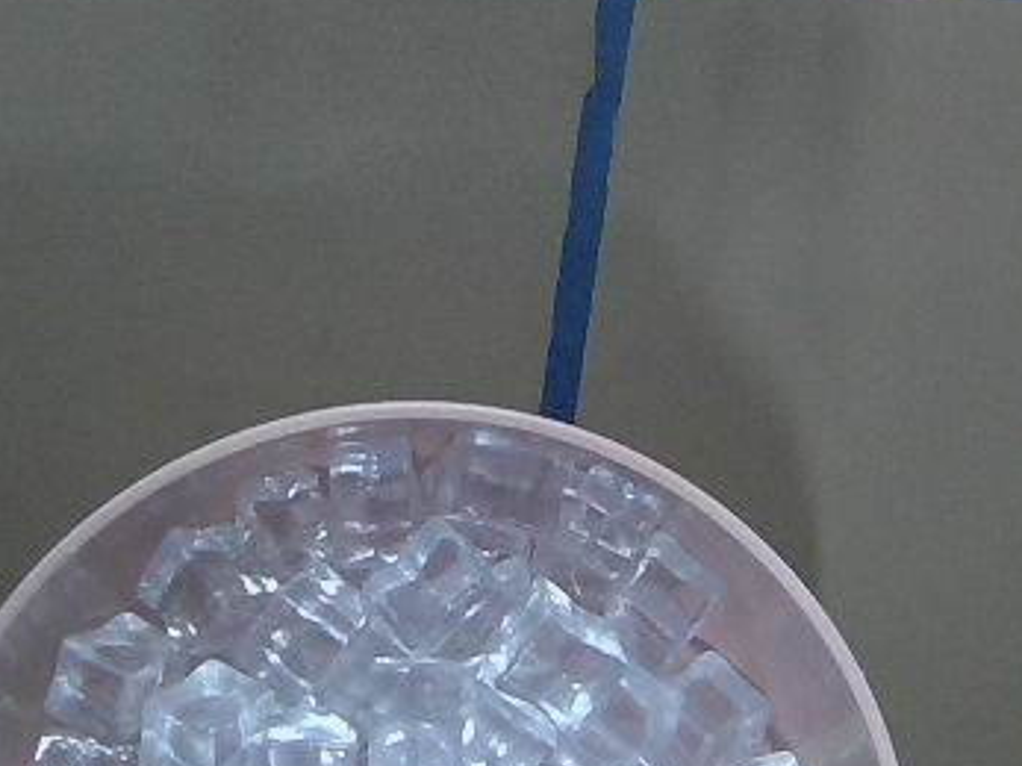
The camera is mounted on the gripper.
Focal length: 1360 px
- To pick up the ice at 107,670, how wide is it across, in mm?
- It's about 22 millimetres across.
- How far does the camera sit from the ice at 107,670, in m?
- Close to 0.313 metres.
